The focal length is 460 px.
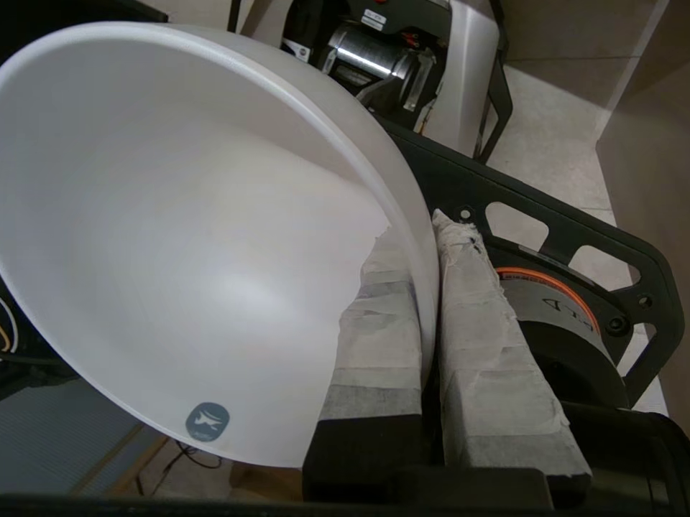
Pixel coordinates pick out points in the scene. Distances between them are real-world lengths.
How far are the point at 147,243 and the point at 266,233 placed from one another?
46 millimetres

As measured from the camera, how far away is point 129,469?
176.5 cm

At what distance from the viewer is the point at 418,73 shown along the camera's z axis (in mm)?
859

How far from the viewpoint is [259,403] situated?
0.629 ft

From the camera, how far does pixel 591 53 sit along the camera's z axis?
913mm

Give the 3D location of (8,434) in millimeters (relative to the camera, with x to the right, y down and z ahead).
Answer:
(-1044, 552, 1533)

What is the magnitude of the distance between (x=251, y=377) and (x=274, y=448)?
0.030 meters

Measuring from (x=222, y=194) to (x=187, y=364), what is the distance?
7.1cm

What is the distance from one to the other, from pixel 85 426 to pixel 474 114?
1.623 metres

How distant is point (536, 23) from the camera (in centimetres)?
92.7

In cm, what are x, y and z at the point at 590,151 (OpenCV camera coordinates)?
(56.4, -24.5, 101.0)

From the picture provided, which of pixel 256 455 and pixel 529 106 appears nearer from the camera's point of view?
pixel 256 455

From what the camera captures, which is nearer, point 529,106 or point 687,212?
point 687,212

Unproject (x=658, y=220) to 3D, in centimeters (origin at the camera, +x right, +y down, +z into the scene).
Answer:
(35.0, -4.2, 48.2)

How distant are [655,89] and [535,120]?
357 mm

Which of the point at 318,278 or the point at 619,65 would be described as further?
the point at 619,65

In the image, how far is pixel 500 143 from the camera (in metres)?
1.077

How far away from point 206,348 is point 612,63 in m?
1.035

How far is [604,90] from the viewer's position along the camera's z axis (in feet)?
3.069

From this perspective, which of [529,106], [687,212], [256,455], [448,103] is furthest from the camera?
[529,106]

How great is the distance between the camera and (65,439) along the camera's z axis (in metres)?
1.606

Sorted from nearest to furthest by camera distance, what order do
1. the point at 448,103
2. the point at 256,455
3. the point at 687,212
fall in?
the point at 256,455, the point at 687,212, the point at 448,103

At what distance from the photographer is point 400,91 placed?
33.75 inches
